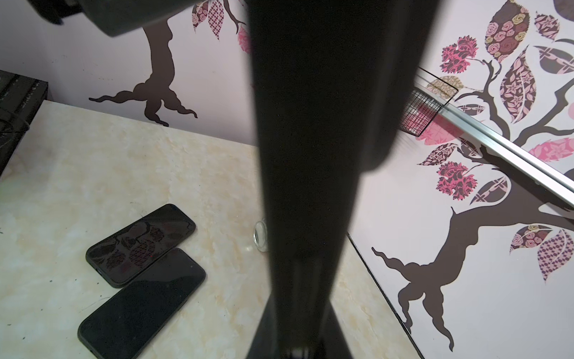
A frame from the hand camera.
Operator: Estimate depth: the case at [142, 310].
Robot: 34.1 cm or so.
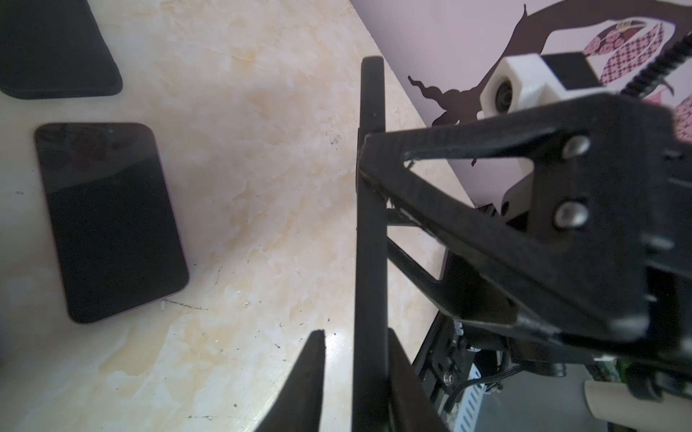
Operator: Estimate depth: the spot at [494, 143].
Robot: 7.8 cm or so.
